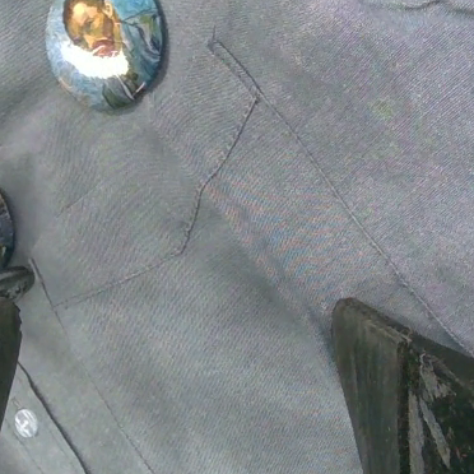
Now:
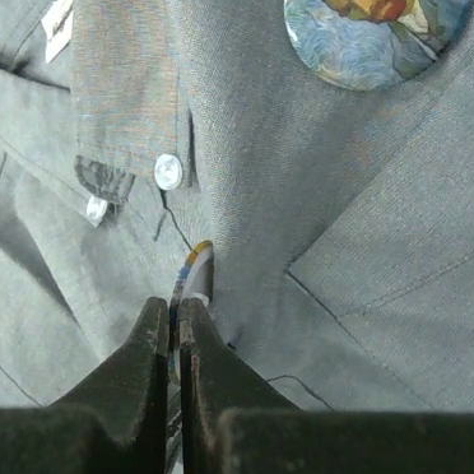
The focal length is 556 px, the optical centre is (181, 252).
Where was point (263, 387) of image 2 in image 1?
on the gripper
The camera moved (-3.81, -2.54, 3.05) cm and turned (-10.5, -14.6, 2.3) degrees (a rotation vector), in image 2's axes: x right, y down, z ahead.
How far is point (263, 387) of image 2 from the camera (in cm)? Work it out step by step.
In image 1: it moves with the camera, so can't triangulate
Estimated depth ~ 8.7 cm
